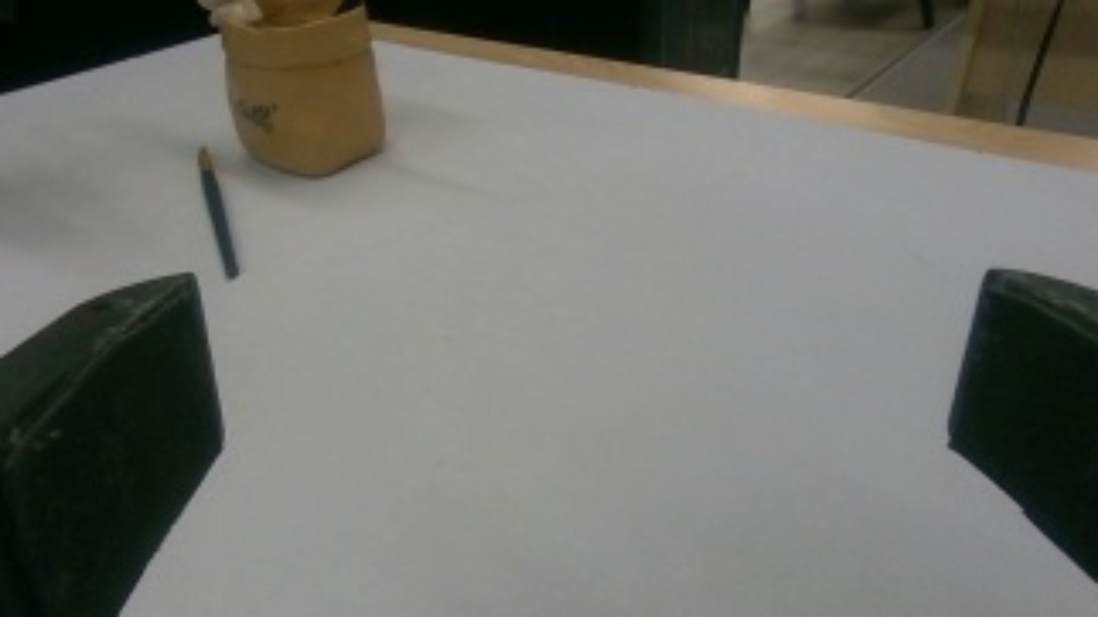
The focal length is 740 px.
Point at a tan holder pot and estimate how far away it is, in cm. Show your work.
Position in the image: (305, 90)
Edge pixels: (231, 96), (372, 72)
Size in the image = sqrt((372 - 231)^2 + (96 - 72)^2) = 143 px
Physical size ≈ 7.4 cm
Depth = focal length * physical size / size in the image = 740 * 7.4 / 143 = 38.3 cm
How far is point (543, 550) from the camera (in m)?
0.191
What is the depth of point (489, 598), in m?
0.181
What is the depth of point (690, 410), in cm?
22.9
